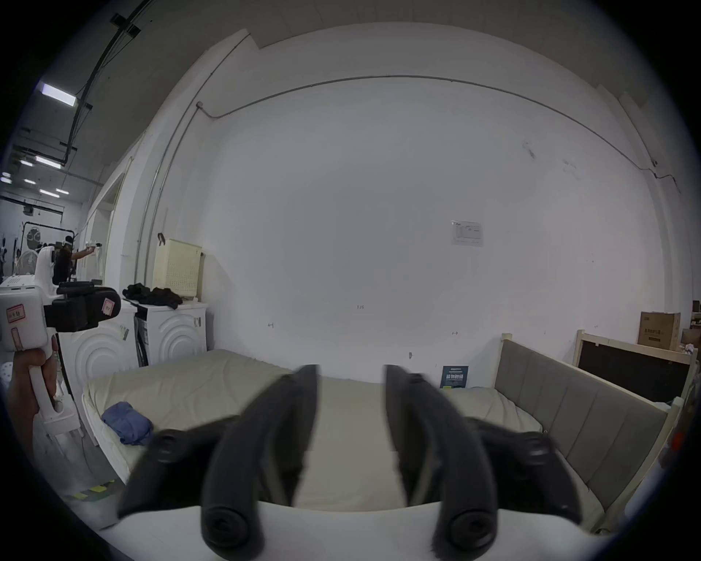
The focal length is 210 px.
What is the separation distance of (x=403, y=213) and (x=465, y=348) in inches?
37.90

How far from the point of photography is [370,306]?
1289mm

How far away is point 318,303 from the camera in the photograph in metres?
1.360

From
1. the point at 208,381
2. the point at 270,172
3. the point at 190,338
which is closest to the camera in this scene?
the point at 208,381

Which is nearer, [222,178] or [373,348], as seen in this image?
[373,348]

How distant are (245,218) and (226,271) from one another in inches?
18.66

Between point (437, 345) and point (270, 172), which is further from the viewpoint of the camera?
point (270, 172)

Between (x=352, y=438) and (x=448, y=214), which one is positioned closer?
(x=352, y=438)

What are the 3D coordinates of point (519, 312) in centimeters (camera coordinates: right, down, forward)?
(112.3, 20.9, 107.2)

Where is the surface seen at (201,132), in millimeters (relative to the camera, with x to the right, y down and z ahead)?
(-1937, -1927, 1753)

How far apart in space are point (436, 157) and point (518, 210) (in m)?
0.707

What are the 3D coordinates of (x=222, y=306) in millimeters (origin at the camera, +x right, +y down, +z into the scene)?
(-1088, 217, 1538)

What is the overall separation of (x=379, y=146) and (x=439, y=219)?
0.721 meters

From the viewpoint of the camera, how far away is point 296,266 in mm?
1411

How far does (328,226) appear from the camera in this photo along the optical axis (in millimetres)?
1383

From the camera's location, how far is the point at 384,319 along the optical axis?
4.152ft

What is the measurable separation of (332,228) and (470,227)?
933mm

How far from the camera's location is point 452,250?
120.3 cm

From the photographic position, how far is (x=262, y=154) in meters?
1.578

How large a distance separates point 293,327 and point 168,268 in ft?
3.638

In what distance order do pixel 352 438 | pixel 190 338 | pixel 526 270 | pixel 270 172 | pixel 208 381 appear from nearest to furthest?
1. pixel 352 438
2. pixel 208 381
3. pixel 526 270
4. pixel 190 338
5. pixel 270 172

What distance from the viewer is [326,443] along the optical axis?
0.583 meters

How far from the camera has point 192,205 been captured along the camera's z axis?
5.712 ft
